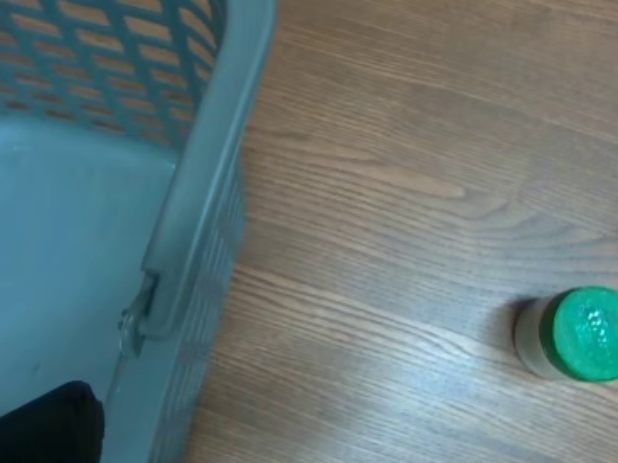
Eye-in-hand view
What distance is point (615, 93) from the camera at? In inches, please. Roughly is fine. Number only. 19
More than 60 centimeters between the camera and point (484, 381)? No
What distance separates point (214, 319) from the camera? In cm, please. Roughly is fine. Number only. 40
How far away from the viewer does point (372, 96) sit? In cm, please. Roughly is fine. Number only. 49
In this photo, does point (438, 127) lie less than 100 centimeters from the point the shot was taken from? Yes
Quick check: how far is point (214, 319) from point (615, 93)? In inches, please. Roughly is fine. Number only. 16
